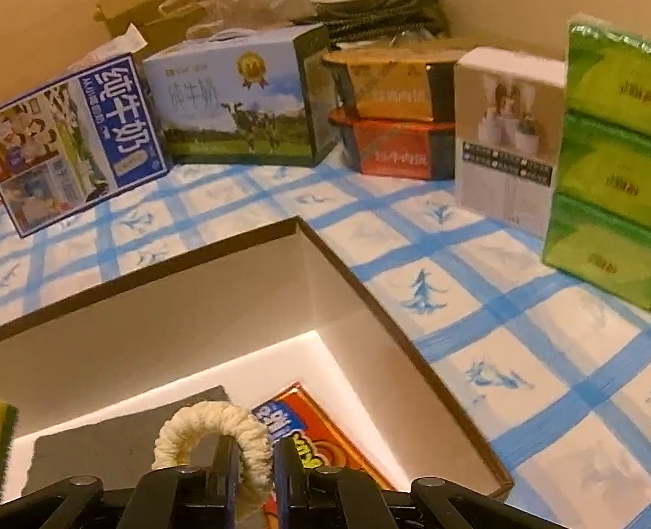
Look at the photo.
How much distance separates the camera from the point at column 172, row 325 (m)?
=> It's about 0.352 m away.
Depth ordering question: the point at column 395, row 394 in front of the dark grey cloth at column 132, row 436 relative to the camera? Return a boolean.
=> True
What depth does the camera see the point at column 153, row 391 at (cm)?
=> Depth: 37.2 cm.
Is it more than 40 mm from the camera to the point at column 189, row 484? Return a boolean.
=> True
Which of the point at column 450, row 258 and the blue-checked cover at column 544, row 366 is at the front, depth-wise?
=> The blue-checked cover at column 544, row 366 is nearer.
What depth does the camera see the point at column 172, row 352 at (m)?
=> 0.363 m.
